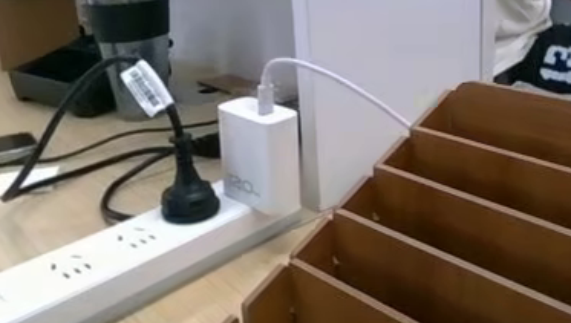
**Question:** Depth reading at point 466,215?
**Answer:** About 22.4 cm

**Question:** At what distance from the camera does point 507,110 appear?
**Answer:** About 25.1 cm

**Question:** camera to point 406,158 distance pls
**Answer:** About 26.1 cm

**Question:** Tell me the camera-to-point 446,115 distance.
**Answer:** About 26.9 cm

